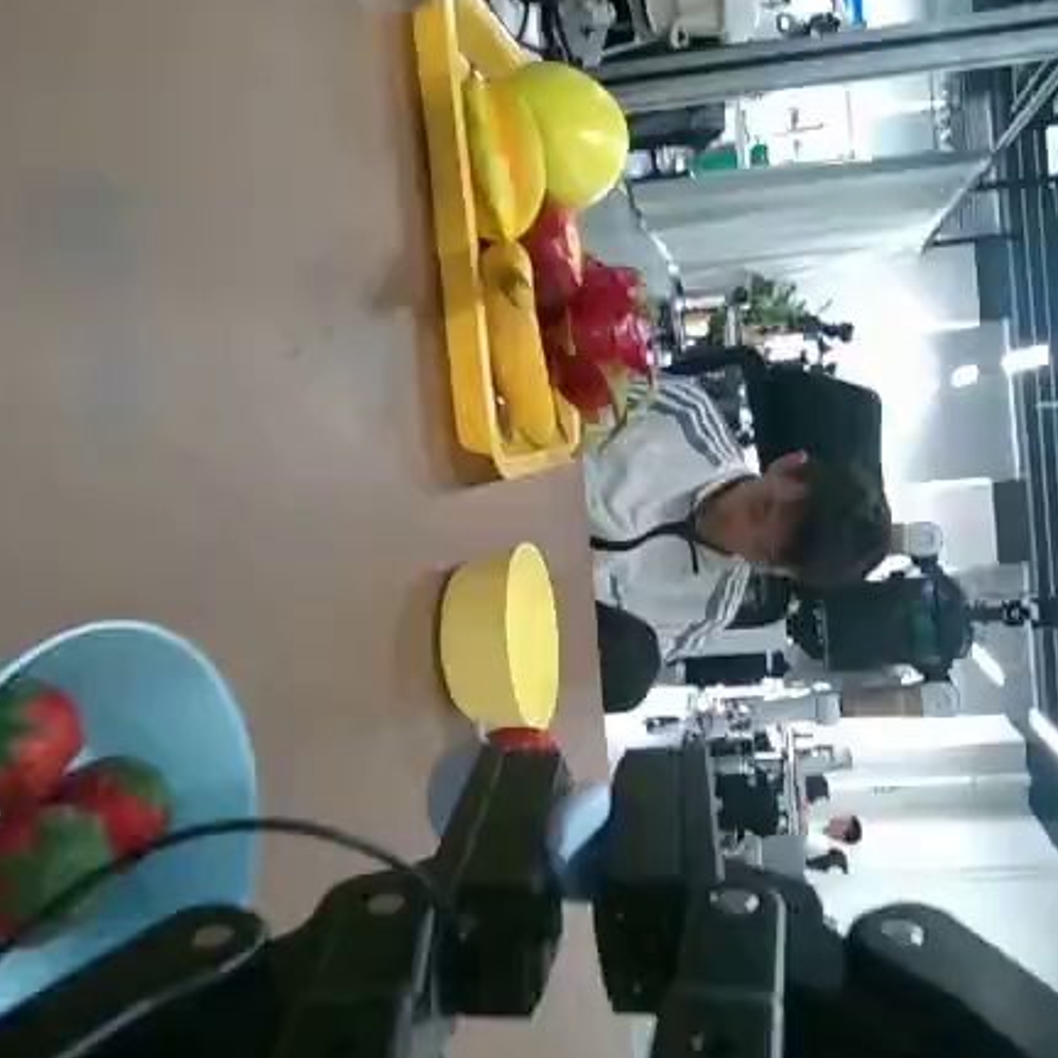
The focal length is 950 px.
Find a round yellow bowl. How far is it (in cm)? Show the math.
Location: (495, 606)
Endpoints: (498, 554), (498, 726)
Apparent size = 726 - 554 = 172 px
Physical size ≈ 10.2 cm
Distance from the camera = focal length × physical size / apparent size = 950 × 10.2 / 172 = 56.3 cm
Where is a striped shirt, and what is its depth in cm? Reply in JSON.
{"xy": [677, 451], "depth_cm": 145.8}
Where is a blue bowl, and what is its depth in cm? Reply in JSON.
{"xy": [153, 701], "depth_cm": 26.4}
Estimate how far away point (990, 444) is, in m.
6.552
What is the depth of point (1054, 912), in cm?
599.6
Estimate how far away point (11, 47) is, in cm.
27.5
